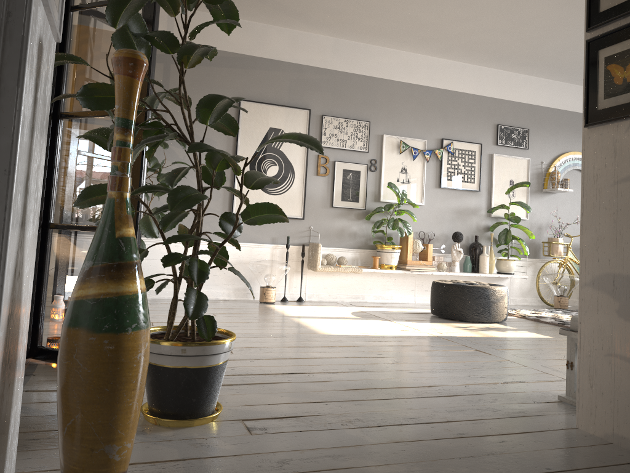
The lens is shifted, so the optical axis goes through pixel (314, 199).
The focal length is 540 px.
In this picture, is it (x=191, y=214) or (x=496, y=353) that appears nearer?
(x=496, y=353)

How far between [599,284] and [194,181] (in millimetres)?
4286

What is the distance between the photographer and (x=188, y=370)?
1863mm

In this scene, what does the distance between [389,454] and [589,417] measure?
87cm

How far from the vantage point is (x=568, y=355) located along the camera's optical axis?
2489 millimetres

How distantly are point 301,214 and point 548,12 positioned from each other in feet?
10.5

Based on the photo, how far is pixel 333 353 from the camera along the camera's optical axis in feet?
10.7

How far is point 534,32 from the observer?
19.0 feet

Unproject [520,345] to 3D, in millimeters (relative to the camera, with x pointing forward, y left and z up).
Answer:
(3921, -1478, -1050)

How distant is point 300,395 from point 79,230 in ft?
4.26

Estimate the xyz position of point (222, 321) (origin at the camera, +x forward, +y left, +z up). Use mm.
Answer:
(4192, 713, -943)

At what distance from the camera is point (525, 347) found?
3.85m

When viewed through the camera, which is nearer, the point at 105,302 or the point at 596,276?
the point at 105,302

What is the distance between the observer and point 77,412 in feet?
4.12

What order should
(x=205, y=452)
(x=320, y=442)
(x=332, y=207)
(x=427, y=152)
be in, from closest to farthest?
(x=205, y=452)
(x=320, y=442)
(x=332, y=207)
(x=427, y=152)

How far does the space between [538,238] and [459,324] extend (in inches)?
114

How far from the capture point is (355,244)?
6216 mm

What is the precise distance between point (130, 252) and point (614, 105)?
1808mm

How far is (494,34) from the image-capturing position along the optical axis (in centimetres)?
590

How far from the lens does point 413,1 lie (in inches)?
205

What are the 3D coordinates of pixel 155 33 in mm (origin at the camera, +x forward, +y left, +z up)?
(1850, 541, 563)

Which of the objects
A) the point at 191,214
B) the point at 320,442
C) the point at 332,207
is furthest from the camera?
the point at 332,207

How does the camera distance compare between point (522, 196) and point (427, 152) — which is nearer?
point (427, 152)
